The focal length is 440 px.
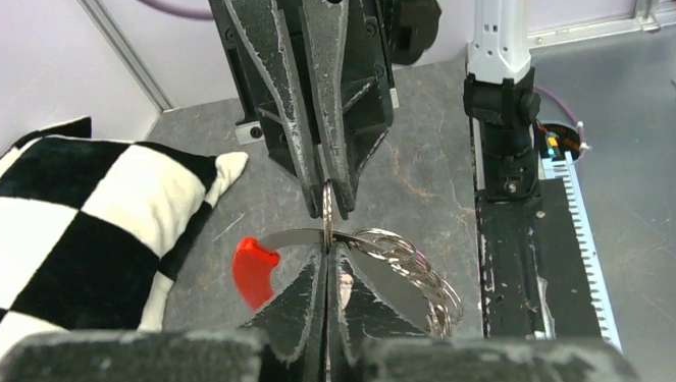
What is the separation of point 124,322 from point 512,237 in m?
0.510

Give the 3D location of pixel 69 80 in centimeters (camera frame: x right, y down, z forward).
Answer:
(-52.9, -21.7, 85.9)

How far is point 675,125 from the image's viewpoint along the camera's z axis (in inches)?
23.60

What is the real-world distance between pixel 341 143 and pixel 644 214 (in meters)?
0.535

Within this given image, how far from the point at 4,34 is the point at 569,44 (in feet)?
3.220

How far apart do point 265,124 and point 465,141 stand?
553 mm

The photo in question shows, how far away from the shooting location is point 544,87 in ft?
2.378

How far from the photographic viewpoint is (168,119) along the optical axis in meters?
1.027

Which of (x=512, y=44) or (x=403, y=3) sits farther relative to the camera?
(x=512, y=44)

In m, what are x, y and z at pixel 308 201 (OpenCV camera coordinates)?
(-0.009, 0.003, 0.139)

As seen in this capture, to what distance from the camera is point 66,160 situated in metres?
0.642

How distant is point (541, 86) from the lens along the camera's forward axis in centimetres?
72.9

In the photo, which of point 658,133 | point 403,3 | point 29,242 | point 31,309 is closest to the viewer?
point 403,3

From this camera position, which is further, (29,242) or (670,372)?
(29,242)

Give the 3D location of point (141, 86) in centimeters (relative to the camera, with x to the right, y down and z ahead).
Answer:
(-46.6, -24.9, 103.7)

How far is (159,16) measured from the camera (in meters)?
0.921

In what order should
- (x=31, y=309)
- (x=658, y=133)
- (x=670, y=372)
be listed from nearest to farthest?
1. (x=670, y=372)
2. (x=31, y=309)
3. (x=658, y=133)

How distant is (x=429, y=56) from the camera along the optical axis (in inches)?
34.81

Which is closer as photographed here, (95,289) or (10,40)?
(95,289)

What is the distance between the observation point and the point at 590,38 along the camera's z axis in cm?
77.4

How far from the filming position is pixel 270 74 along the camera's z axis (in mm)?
154

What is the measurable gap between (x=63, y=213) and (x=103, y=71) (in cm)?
47.5

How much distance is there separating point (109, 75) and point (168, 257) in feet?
1.668
